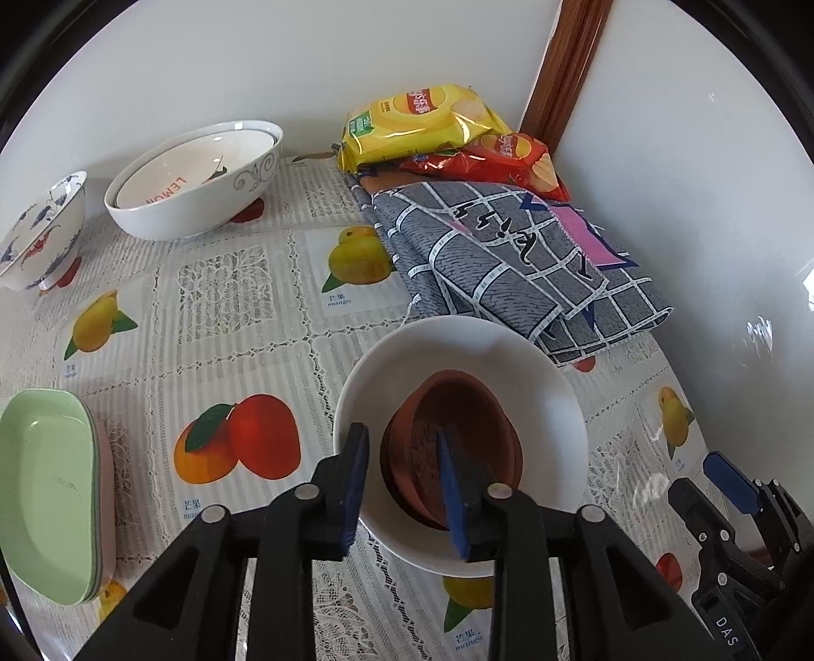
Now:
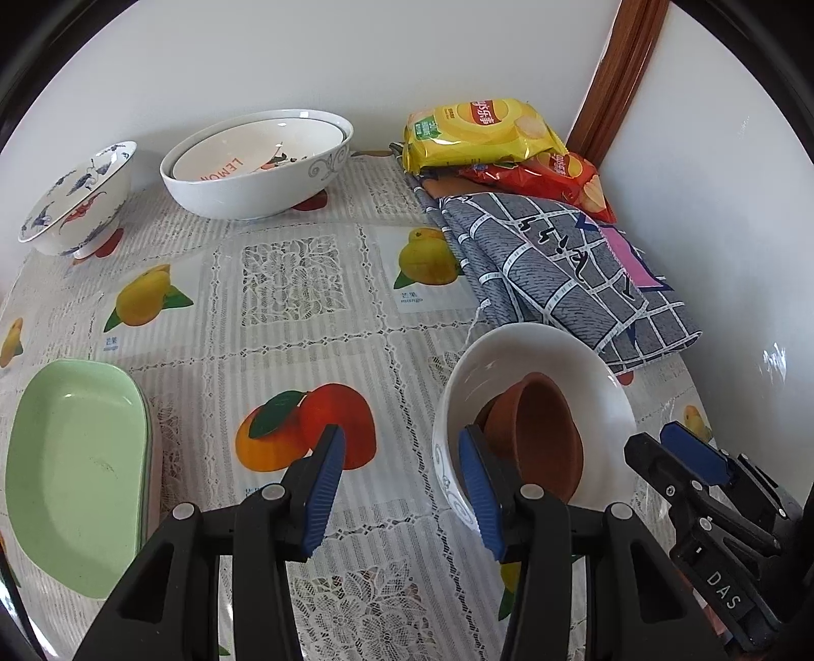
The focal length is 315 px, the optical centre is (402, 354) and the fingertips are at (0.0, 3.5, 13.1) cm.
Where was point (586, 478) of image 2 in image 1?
[528, 476]
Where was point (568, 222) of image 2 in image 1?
[511, 204]
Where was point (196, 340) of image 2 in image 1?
[140, 362]
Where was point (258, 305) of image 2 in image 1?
[193, 322]
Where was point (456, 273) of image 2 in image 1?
[389, 270]
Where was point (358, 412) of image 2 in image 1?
[282, 421]
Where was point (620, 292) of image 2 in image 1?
[575, 272]
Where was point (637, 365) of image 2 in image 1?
[599, 349]
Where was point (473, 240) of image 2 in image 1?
[400, 234]
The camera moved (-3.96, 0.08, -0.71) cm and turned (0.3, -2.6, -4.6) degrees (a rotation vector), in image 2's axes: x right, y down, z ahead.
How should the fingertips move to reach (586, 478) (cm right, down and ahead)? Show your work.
Same point in image 1: (528, 476)
Lens distortion: too large to triangulate
Depth by eye ≈ 15.2 cm
Right of the camera ≈ 10.9 cm
Down from the camera ≈ 7.3 cm
From the fingertips = (right, down, depth) - fingertips = (10.9, 7.3, 15.2) - (0.0, 3.5, 13.1) = (10.9, 3.8, 2.1) cm
Between the fingers? no
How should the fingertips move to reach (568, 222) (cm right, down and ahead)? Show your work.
Same point in image 1: (511, 204)
Lens distortion: too large to triangulate
Depth by eye ≈ 25.8 cm
Right of the camera ≈ 16.3 cm
Down from the camera ≈ -13.0 cm
From the fingertips = (right, down, depth) - fingertips = (16.3, -13.0, 25.8) - (0.0, 3.5, 13.1) = (16.3, -16.5, 12.7) cm
Between the fingers? no
